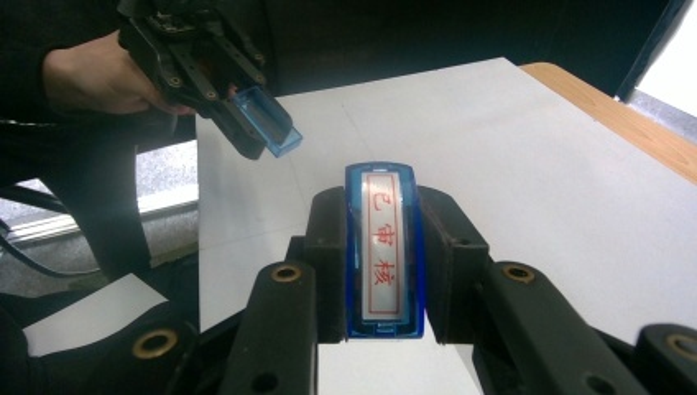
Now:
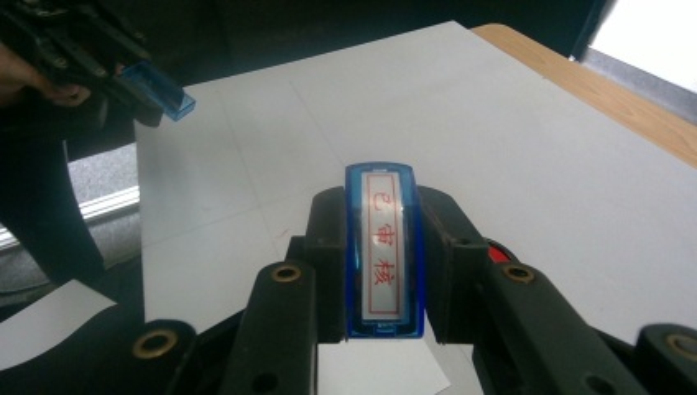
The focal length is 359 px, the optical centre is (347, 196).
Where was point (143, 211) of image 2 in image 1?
[201, 215]
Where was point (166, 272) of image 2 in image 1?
[221, 275]
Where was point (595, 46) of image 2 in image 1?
[643, 89]
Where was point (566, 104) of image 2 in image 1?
[617, 147]
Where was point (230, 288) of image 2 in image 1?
hidden
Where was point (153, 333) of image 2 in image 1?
on the gripper
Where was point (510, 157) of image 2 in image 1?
[558, 195]
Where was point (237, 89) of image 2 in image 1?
[292, 108]
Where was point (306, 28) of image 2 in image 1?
[352, 53]
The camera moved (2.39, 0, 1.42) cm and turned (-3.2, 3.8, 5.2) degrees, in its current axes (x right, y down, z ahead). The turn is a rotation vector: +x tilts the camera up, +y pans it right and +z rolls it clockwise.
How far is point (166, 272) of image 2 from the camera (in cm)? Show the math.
Match in image 1: (221, 275)
Lens distortion: small
Corrected for the turn = (221, 275) rotated by (3.2, -3.8, -5.2) degrees = (202, 268)
Shift in x = 202 − 166 = 36 px
Pixels from centre = 202 − 347 = -145 px
Depth = (focal length × move right − pixels from centre × move ahead) ÷ shift = (359 × 2.39 − (-145) × 1.42) ÷ 36 = (858.01 − (-205.9)) ÷ 36 = 1063.91 ÷ 36 = 29.6 cm
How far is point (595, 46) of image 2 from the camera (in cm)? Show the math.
Match in image 1: (643, 89)
Lens distortion: small
Corrected for the turn = (643, 89) rotated by (3.2, -3.8, -5.2) degrees = (599, 48)
Shift in x = 599 − 595 = 4 px, too small to triangulate
Depth by eye ≈ 158.7 cm
